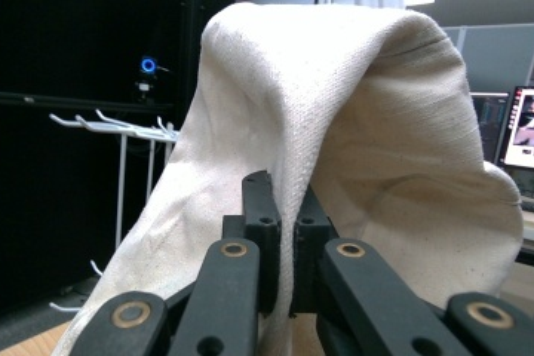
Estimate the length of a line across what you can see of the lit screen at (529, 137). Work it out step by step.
Physical size ≈ 33.3 cm
Endpoints: (529, 88), (529, 168)
Size in the image = 168 − 88 = 80 px
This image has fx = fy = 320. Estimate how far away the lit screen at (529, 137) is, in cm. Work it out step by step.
Distance from the camera = focal length × physical size / size in the image = 320 × 33.3 / 80 = 133.2 cm
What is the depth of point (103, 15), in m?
1.404
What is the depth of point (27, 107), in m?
1.226
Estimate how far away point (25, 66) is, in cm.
118.7
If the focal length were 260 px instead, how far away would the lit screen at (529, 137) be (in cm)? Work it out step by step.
Distance from the camera = focal length × physical size / size in the image = 260 × 33.3 / 80 = 108.2 cm
